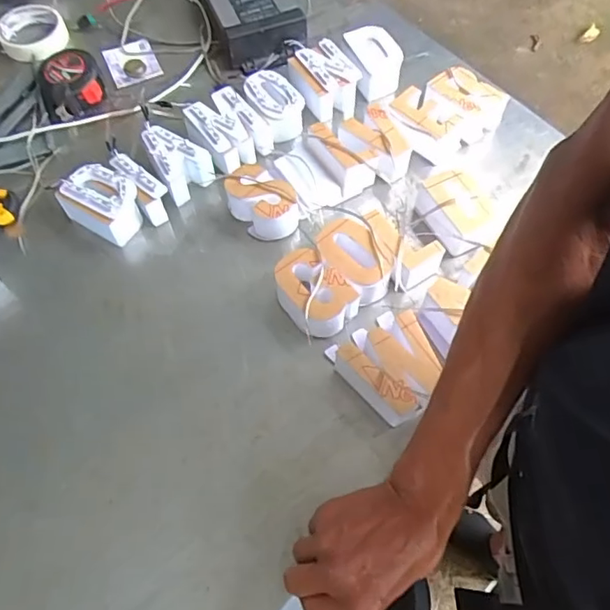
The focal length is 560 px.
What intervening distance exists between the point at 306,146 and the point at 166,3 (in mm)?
361

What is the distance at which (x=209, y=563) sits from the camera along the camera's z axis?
48.5 centimetres

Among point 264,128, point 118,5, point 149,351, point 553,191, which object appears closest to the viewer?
point 553,191

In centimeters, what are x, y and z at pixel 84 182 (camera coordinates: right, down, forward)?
(-24.7, -13.7, 62.2)

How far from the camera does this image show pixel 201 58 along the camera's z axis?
0.78 metres

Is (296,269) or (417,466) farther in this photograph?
(296,269)

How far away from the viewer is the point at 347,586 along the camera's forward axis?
14.94 inches

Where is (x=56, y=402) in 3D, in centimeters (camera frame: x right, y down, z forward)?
(-24.8, 9.7, 55.5)

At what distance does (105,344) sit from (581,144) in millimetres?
465

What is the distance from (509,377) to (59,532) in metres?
0.41

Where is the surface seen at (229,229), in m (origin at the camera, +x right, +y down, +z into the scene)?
(-0.088, -0.089, 0.651)

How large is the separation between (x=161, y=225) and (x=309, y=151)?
0.638 ft

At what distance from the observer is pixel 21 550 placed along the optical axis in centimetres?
49.1

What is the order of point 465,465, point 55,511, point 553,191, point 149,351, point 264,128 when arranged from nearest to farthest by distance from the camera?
point 553,191, point 465,465, point 55,511, point 149,351, point 264,128

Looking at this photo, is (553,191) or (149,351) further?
(149,351)

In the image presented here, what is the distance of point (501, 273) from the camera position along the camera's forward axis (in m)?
0.37

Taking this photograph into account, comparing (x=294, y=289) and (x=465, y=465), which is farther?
(x=294, y=289)

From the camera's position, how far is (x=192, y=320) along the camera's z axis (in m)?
0.59

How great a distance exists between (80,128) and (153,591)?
21.92 inches

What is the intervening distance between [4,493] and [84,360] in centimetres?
14.0

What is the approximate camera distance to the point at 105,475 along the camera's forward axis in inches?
20.64

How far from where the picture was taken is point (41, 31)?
0.81 m

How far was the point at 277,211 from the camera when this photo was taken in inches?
23.76
